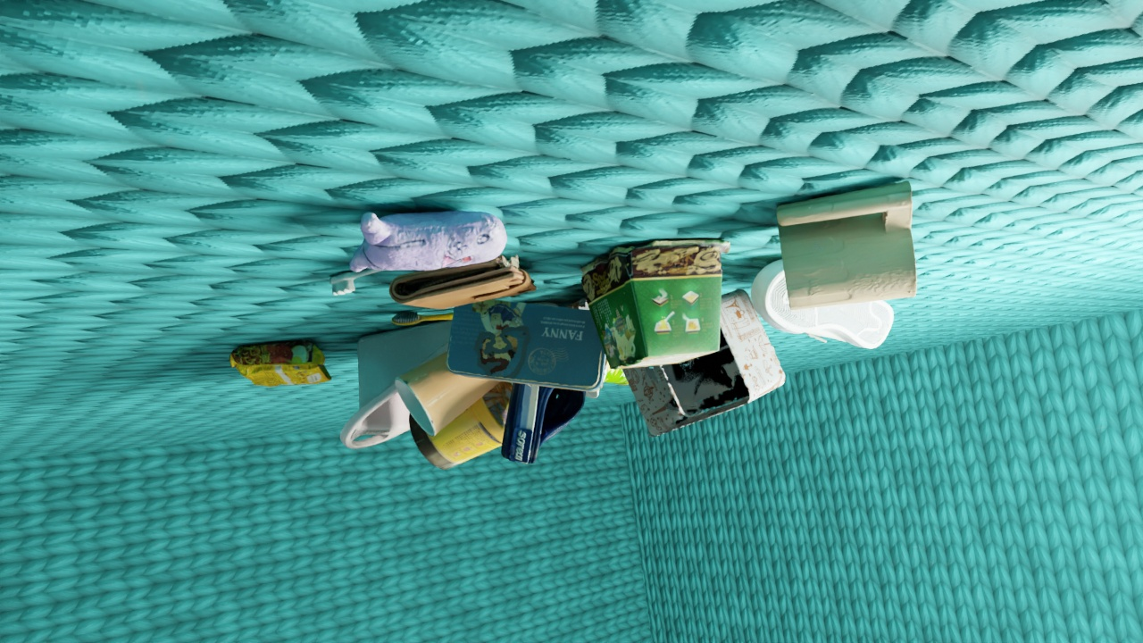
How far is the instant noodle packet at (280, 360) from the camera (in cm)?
104.2
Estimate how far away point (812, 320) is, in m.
0.91
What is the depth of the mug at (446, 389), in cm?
94.4
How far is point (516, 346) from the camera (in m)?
0.85
